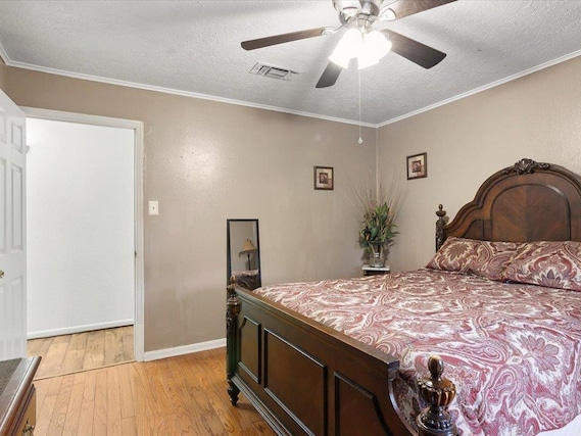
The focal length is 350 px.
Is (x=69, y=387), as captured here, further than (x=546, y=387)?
Yes

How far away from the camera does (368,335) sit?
1.40 meters

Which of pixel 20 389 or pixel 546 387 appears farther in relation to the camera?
pixel 546 387

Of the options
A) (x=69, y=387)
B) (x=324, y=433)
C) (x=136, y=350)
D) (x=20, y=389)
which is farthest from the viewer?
(x=136, y=350)

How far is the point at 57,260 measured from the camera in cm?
390

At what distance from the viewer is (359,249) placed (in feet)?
14.4

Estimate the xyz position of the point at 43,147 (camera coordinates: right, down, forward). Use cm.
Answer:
(-267, -76, 383)

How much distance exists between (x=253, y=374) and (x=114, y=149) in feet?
10.8

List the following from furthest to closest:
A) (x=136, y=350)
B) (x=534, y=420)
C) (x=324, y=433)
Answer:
(x=136, y=350)
(x=324, y=433)
(x=534, y=420)

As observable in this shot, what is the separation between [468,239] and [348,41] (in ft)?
7.53

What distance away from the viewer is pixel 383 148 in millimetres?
4469

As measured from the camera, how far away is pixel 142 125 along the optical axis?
319 centimetres

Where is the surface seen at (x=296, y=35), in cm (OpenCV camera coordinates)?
(3, -93, 178)

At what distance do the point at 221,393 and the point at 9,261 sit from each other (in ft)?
5.34

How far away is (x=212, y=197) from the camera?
3.50 metres

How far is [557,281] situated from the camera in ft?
7.47

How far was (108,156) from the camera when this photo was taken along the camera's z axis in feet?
13.7

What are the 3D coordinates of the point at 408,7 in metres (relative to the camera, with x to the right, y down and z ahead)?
(0.55, -0.98, 1.64)

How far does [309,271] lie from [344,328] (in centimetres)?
253

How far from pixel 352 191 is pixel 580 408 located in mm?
3183

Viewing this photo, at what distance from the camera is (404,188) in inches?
164

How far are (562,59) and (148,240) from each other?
3.70m

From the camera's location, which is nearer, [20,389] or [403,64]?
[20,389]
